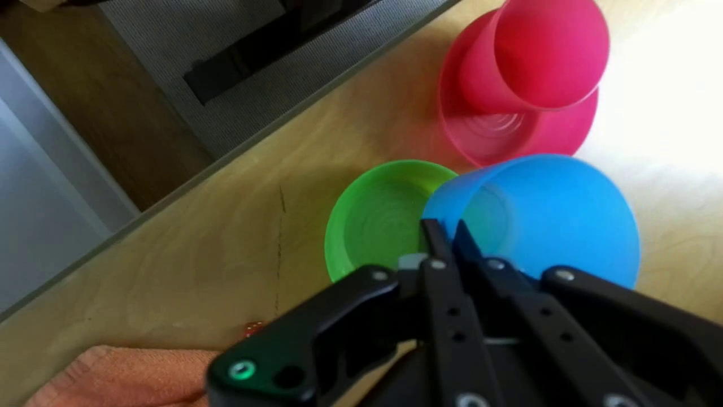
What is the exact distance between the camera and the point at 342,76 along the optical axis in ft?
1.137

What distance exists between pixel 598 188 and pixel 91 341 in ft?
1.138

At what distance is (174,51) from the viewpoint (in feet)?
3.308

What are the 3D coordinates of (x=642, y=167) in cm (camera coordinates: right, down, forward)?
(24.1, -3.3, 35.9)

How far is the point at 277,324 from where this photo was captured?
99mm

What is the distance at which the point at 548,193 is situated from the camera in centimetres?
19.9

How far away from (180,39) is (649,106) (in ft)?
3.286

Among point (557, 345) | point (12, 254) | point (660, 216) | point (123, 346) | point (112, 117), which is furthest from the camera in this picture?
point (112, 117)

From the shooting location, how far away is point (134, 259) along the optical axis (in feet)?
1.005

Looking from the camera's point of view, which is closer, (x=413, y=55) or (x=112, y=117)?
(x=413, y=55)

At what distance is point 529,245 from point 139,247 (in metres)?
0.267

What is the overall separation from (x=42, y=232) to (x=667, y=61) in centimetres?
98.5

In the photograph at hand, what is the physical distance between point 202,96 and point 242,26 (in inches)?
8.91

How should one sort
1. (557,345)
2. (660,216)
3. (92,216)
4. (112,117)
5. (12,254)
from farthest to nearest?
1. (112,117)
2. (92,216)
3. (12,254)
4. (660,216)
5. (557,345)

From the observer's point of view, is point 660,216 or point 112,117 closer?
point 660,216

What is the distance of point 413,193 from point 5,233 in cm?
79.3

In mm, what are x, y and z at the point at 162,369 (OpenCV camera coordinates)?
(-146, 119, 300)

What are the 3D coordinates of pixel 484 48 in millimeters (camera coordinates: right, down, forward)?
(73, -94, 250)

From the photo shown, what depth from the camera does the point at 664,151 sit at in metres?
0.361

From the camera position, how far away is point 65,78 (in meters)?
0.987

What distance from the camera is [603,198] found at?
0.586ft

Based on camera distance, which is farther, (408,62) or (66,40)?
(66,40)

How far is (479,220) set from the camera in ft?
0.754
